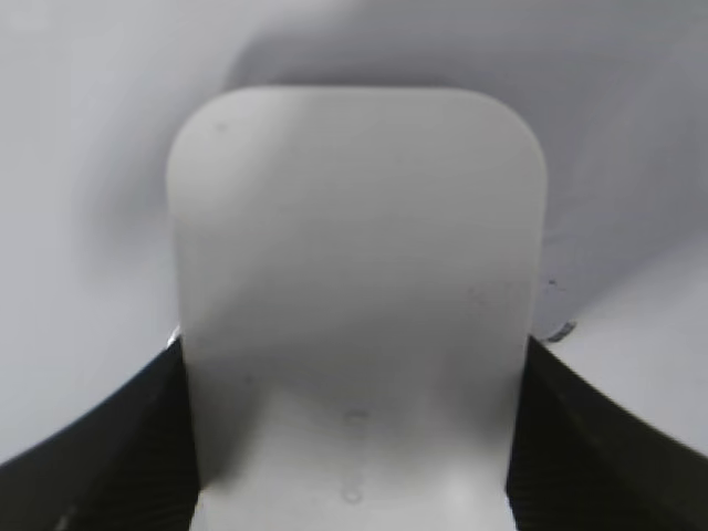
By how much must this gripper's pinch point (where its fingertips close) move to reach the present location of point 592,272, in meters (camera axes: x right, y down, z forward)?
(0.063, -0.018, 0.021)

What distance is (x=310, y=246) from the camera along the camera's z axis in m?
0.10

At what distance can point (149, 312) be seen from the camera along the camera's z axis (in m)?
0.14

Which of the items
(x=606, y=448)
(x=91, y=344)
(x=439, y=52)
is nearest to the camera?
(x=606, y=448)

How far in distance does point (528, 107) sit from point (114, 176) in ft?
0.32

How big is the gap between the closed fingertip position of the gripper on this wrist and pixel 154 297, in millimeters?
57

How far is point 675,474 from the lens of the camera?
6.5 cm

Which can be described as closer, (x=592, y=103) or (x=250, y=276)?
(x=250, y=276)

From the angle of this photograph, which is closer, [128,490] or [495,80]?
[128,490]

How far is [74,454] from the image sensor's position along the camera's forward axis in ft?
0.24

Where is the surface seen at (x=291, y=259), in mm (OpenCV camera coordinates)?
(-11, 2, 95)

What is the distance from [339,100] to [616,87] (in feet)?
0.22

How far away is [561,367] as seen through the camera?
0.311 feet

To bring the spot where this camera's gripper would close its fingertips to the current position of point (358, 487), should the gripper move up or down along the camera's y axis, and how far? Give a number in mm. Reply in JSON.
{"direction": "down", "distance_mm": 22}

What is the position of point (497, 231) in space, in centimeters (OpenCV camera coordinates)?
(2.4, -0.2, 9.4)

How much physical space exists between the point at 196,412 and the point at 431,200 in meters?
0.06

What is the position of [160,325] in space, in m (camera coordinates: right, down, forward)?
(-0.053, 0.022, 0.147)

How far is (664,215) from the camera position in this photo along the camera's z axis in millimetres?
135

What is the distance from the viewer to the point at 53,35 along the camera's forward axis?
0.12 m

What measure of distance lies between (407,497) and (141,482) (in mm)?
52

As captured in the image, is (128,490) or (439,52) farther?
(439,52)

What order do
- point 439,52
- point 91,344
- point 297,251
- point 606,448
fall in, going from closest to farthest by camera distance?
point 606,448
point 297,251
point 439,52
point 91,344

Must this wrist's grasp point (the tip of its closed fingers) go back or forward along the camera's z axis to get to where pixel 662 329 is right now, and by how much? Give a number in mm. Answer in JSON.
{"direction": "forward", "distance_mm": 28}

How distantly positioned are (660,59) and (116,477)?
127 mm

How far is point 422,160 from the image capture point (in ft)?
0.30

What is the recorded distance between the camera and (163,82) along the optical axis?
0.12 metres

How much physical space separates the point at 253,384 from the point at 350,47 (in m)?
0.07
